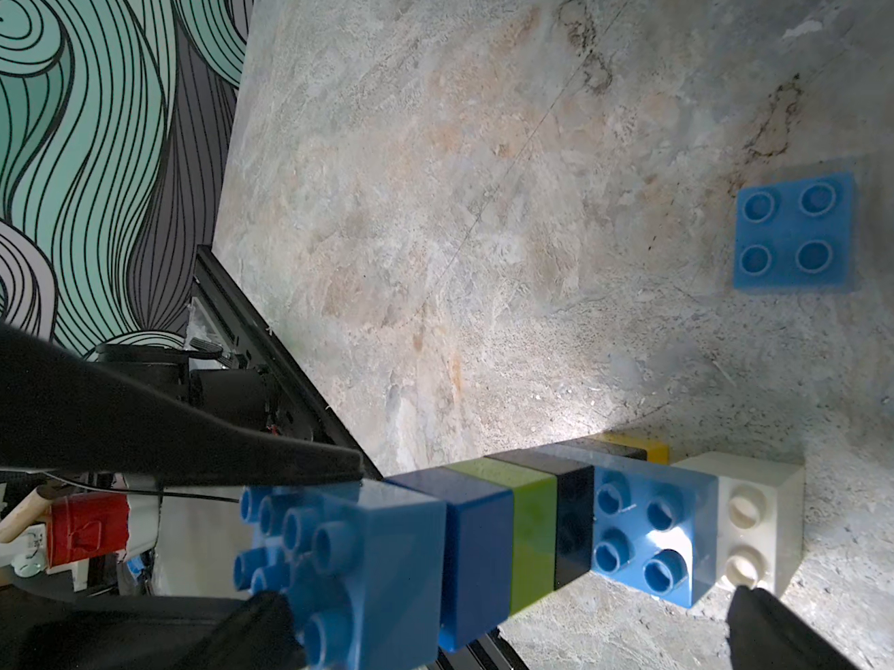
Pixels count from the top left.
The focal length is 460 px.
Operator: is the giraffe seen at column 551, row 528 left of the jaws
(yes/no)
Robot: no
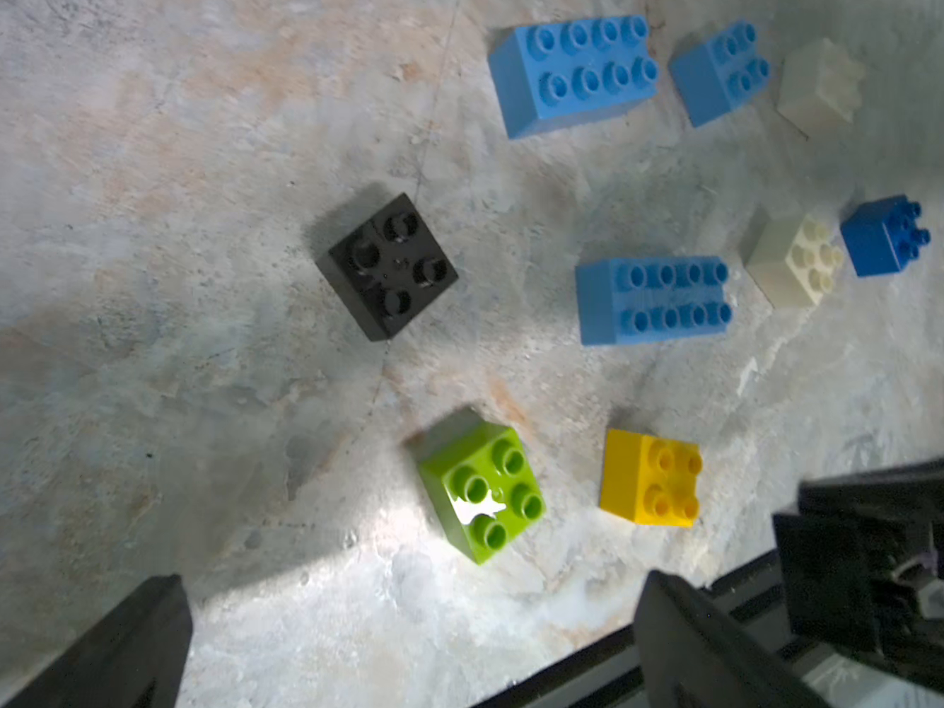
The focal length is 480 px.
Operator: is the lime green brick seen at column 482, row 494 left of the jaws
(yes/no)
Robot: no
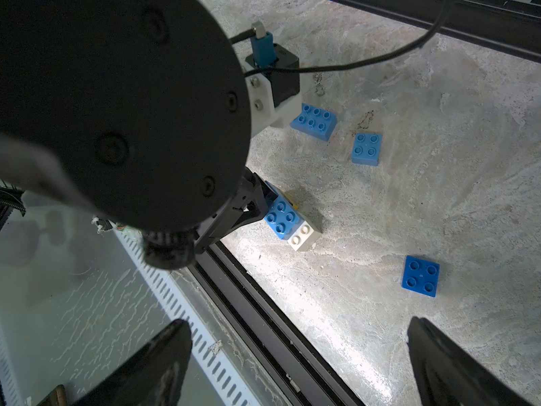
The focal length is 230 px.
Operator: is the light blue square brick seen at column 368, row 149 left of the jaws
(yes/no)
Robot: no
